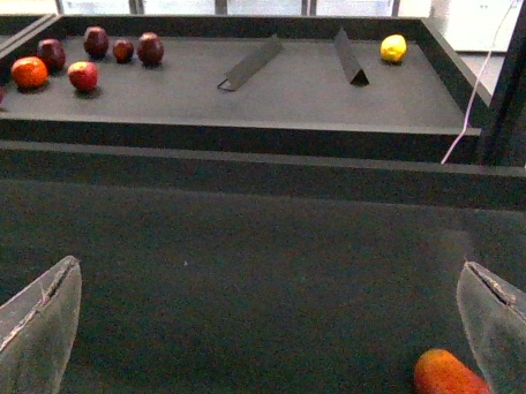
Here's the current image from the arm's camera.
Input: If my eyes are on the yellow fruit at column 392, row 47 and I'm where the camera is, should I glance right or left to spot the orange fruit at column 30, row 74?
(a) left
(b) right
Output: (a)
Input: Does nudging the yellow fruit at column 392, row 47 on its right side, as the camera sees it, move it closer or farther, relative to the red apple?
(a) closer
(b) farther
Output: (a)
